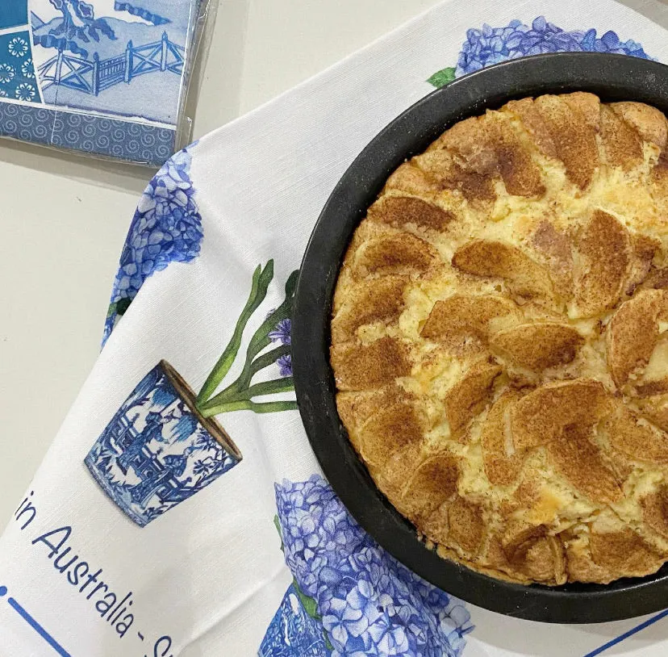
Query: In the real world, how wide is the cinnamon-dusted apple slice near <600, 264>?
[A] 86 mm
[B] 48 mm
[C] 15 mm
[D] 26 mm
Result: [D]
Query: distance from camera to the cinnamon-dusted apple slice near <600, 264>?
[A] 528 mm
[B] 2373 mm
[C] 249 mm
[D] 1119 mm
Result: [A]
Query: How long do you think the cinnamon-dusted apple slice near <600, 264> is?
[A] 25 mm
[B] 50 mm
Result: [B]
